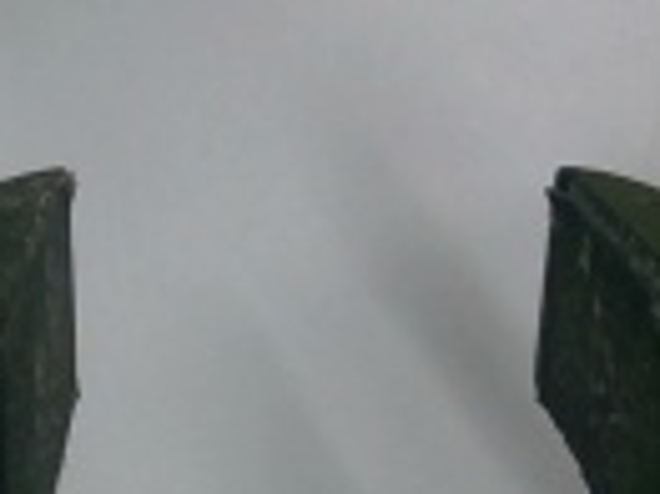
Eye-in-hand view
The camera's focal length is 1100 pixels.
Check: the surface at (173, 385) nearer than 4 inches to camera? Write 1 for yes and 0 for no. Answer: 0
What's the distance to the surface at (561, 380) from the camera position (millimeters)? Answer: That's 109 millimeters.
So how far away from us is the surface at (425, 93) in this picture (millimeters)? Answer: It's roughly 213 millimeters from the lens.
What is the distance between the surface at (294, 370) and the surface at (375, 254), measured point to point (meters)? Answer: They're about 0.026 meters apart.
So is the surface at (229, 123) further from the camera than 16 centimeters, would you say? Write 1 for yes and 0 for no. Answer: 1
